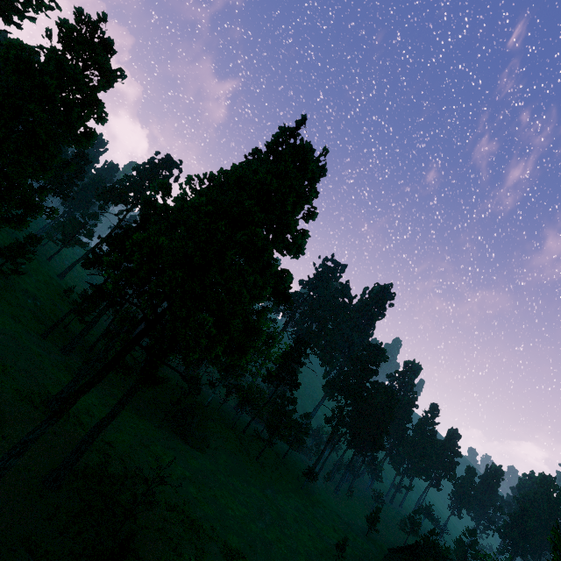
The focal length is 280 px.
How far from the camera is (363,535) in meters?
59.4

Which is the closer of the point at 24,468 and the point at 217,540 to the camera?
the point at 24,468

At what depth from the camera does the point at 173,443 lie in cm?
4053

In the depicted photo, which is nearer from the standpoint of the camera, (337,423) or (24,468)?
(24,468)

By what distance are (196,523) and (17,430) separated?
731 inches

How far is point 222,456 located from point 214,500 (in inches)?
588

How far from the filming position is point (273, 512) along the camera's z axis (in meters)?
43.0

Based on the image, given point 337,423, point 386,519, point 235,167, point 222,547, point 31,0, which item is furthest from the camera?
point 386,519

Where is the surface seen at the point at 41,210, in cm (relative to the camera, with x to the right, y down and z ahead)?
(-1446, -422, 1698)

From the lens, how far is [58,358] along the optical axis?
124ft

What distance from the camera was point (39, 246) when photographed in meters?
74.2

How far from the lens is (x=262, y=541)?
34031mm

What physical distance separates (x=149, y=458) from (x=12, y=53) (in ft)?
122

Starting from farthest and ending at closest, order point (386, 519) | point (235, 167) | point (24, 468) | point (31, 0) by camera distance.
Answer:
point (386, 519)
point (31, 0)
point (24, 468)
point (235, 167)

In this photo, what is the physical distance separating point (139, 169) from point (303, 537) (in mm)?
82154

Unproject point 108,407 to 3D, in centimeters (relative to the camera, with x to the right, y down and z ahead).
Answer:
(-2368, 1741, 3856)

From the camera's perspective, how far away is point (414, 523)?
231 ft

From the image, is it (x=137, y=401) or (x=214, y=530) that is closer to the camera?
(x=214, y=530)

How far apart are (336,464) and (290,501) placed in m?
31.8

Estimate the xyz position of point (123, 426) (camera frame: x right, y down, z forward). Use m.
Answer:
(-20.33, 18.86, 36.25)

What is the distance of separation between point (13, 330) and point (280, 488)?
50.7m

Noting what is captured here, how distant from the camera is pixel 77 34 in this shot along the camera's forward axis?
15477mm

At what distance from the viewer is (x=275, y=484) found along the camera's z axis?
175 ft
